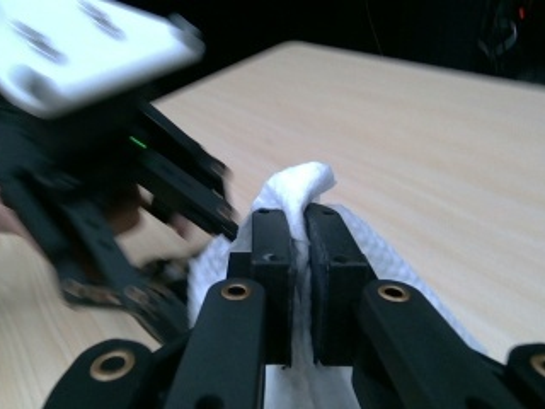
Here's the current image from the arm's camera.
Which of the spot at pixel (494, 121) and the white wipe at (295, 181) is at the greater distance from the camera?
The spot at pixel (494, 121), it's more distant.
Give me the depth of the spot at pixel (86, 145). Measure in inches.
Maybe 6 inches.
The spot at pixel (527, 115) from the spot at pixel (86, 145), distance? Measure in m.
About 0.42 metres.
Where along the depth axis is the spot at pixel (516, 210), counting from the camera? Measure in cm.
It's 29 centimetres away.
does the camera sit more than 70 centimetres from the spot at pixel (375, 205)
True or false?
false
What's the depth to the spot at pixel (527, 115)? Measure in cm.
Its depth is about 39 centimetres.
